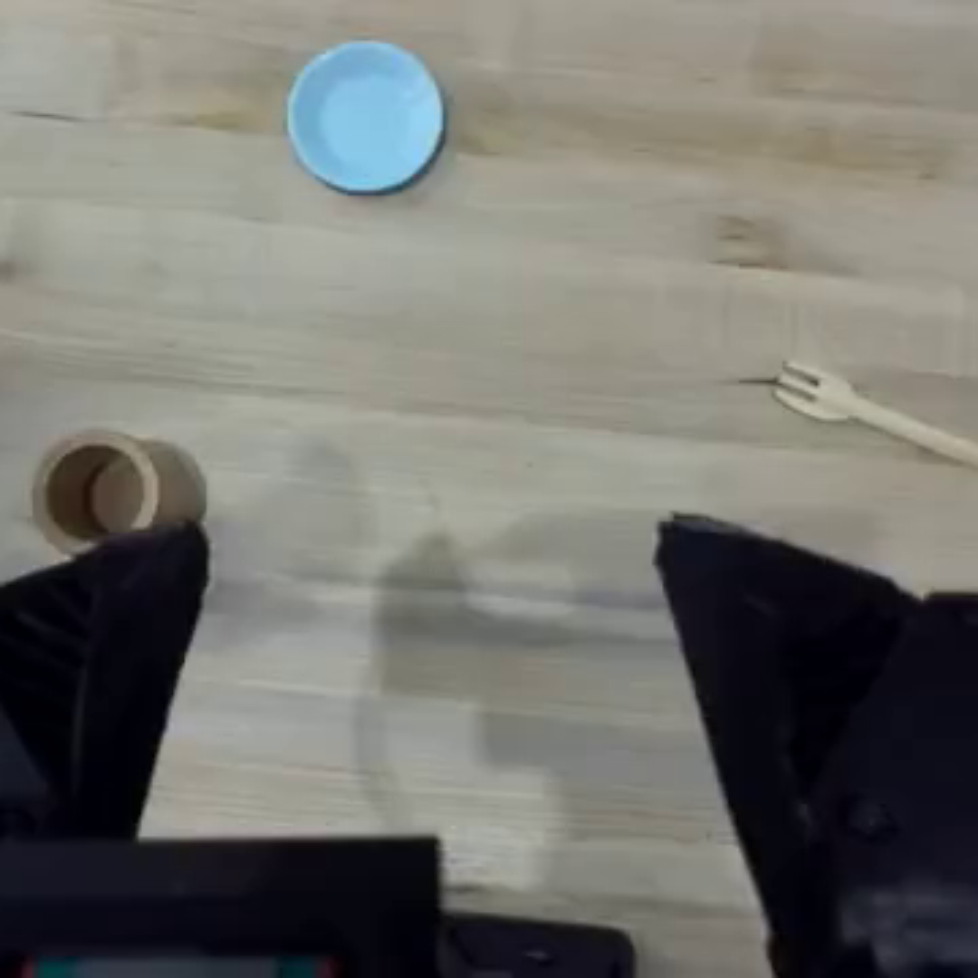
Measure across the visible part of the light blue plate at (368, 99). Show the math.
Actual span ≈ 7.9 cm
Edges: (289, 116), (444, 116)
Span in the image = 444 − 289 = 155 px
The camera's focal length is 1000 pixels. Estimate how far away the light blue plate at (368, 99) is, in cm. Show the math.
Depth = focal length × actual span / span in the image = 1000 × 7.9 / 155 = 51.0 cm
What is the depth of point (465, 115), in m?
0.52
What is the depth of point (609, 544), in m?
0.50
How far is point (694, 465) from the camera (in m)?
0.50
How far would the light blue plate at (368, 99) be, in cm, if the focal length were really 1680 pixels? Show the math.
Depth = focal length × actual span / span in the image = 1680 × 7.9 / 155 = 85.6 cm
